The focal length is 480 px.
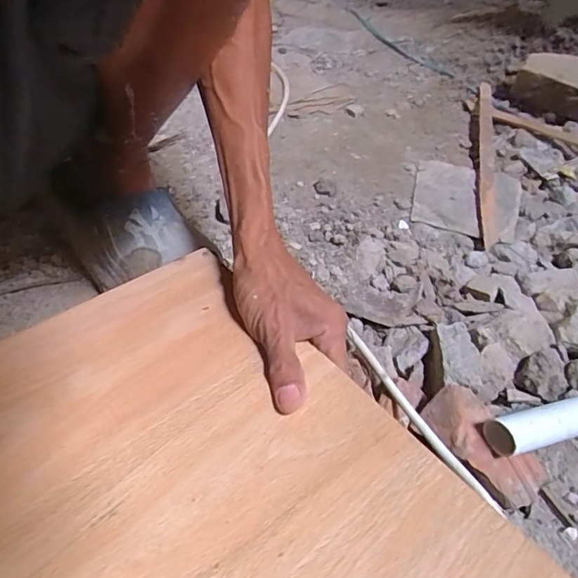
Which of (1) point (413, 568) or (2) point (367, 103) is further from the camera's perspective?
(2) point (367, 103)

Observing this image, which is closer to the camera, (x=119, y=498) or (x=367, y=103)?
(x=119, y=498)

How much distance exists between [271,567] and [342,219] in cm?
44.4

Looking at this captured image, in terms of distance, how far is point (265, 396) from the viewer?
0.35 metres

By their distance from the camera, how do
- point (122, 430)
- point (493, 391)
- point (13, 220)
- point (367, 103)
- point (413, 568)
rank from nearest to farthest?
point (413, 568) → point (122, 430) → point (493, 391) → point (13, 220) → point (367, 103)

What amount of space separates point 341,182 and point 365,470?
0.48m

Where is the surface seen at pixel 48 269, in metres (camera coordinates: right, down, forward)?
(-0.272, -0.021, 0.550)

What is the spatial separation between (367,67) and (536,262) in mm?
582

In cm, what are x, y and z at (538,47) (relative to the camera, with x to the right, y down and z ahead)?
(47.3, -45.6, 91.3)

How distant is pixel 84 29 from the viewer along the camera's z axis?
263 mm

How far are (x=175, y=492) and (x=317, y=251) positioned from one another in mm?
364

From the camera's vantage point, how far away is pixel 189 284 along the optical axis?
0.42 metres

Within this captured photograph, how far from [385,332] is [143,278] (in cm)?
25.3

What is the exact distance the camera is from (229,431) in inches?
12.92

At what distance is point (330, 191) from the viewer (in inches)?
26.86

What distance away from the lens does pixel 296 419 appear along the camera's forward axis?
0.34 m

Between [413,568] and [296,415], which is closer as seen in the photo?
[413,568]

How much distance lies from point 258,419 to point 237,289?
0.11 m

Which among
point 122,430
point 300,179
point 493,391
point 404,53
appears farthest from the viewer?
point 404,53

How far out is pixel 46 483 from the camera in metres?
0.29

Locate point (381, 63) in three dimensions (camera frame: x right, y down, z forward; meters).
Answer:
(0.193, -0.468, 1.004)

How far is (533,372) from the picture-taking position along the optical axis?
474mm

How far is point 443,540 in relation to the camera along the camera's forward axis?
0.28m
